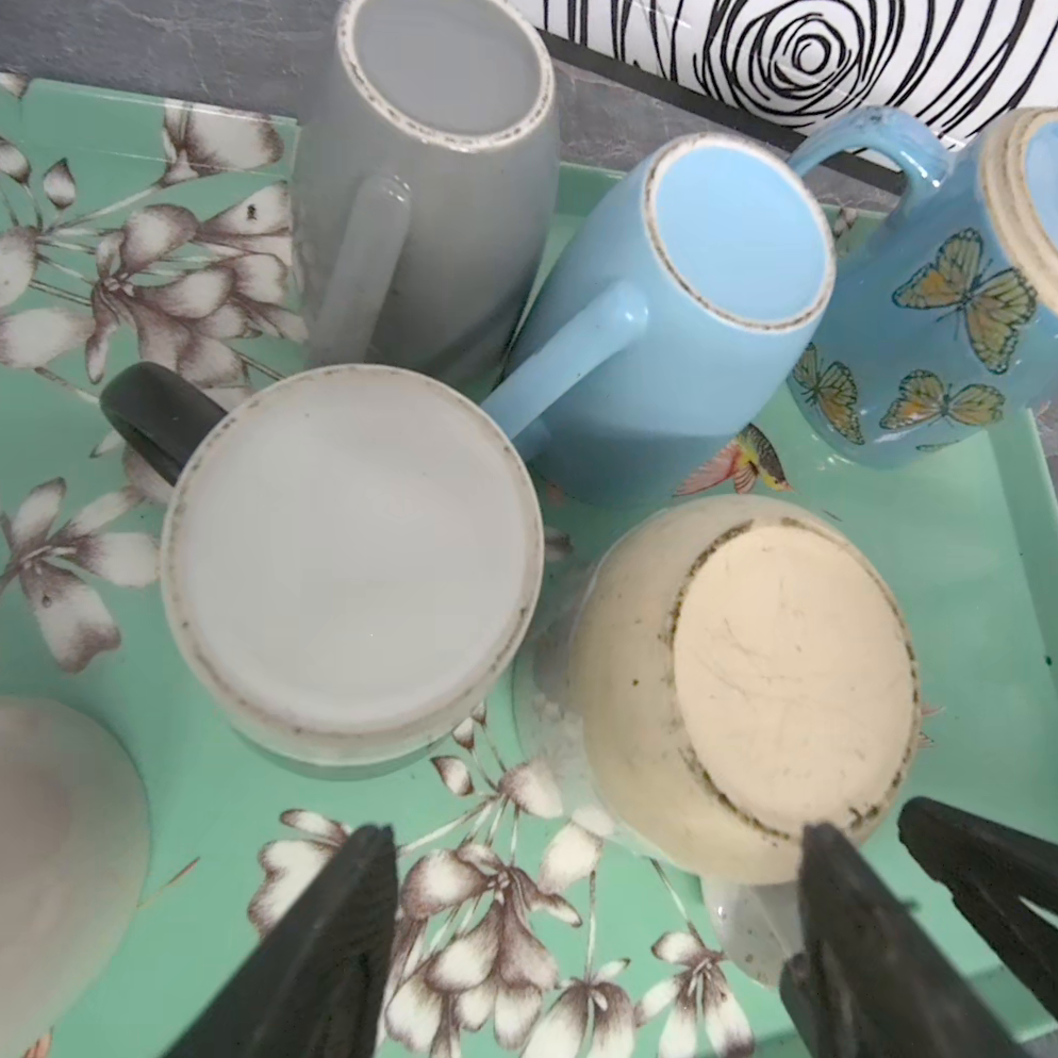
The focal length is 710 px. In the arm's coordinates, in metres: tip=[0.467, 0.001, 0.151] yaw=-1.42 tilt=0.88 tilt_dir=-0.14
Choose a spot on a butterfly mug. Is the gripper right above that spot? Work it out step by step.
Butterfly mug: at (1021, 274)
Where the gripper would land: (437, 794)
Offset right in the picture ≈ 0.145 m
Offset up in the picture ≈ 0.134 m
Picture right, in the arm's axes = (cos(yaw), sin(yaw)) = (cos(-1.42), sin(-1.42)) = (0.150, -0.989)
Picture up, in the arm's axes = (-sin(yaw), cos(yaw)) = (0.989, 0.150)
Move = offset right × picture right + offset up × picture up = 0.145 × (0.150, -0.989) + 0.134 × (0.989, 0.150) = (0.154, -0.123) m
Target = tip + move = (0.467, 0.001) + (0.154, -0.123) = (0.621, -0.122) m
Length of the move = √(0.154² + (-0.123)²) = 0.197 m
Lined up (within 0.02 m)? 0.197 ≥ 0.02, so no
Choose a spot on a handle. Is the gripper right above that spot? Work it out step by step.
Handle: at (162, 412)
Where the gripper would land: (437, 794)
Offset right in the picture ≈ -0.078 m
Offset up in the picture ≈ 0.082 m
Picture right, in the arm's axes = (cos(yaw), sin(yaw)) = (cos(-1.42), sin(-1.42)) = (0.150, -0.989)
Picture up, in the arm's axes = (-sin(yaw), cos(yaw)) = (0.989, 0.150)
Move = offset right × picture right + offset up × picture up = -0.078 × (0.150, -0.989) + 0.082 × (0.989, 0.150) = (0.069, 0.089) m
Target = tip + move = (0.467, 0.001) + (0.069, 0.089) = (0.536, 0.090) m
Length of the move = √(0.069² + 0.089²) = 0.113 m
Lined up (within 0.02 m)? 0.113 ≥ 0.02, so no
